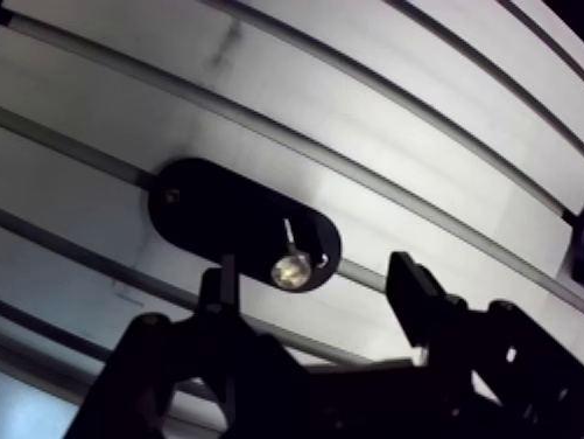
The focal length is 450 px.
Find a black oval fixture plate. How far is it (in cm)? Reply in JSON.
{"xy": [217, 214], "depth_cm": 21.6}
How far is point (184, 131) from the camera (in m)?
0.220
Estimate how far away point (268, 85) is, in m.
0.220
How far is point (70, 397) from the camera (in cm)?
22.8
